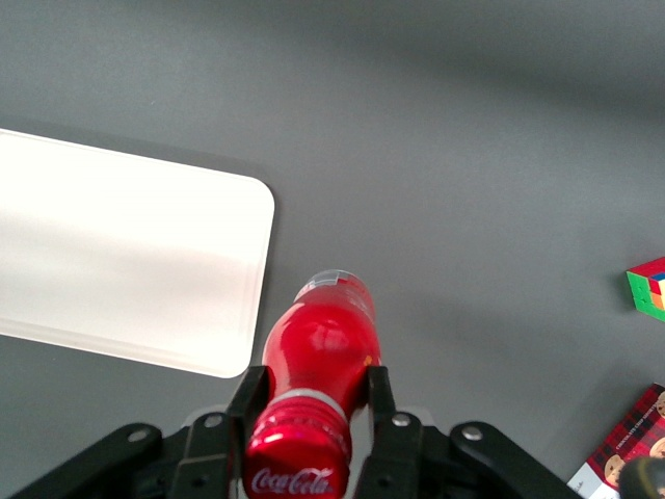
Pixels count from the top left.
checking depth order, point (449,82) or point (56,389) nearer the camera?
Point (449,82)
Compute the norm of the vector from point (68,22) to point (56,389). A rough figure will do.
Approx. 477 mm
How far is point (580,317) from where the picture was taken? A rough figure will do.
Approx. 524 mm
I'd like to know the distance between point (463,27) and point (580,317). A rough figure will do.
Approx. 394 mm
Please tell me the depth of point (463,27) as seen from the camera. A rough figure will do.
Approx. 464 mm
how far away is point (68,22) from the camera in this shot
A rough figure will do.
Approx. 469 mm
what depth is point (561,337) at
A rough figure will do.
Approx. 529 mm
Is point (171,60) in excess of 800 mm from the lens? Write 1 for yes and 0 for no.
0
